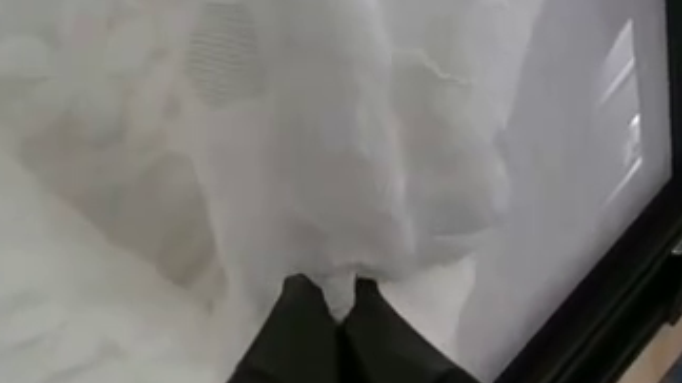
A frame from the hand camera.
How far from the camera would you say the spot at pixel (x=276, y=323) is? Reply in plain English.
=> The spot at pixel (x=276, y=323) appears at a camera distance of 85 mm.
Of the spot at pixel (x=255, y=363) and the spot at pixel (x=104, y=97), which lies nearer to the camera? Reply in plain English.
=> Between the spot at pixel (x=255, y=363) and the spot at pixel (x=104, y=97), the one more in the foreground is the spot at pixel (x=255, y=363).
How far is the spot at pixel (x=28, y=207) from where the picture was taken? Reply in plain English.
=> The spot at pixel (x=28, y=207) appears at a camera distance of 136 mm.
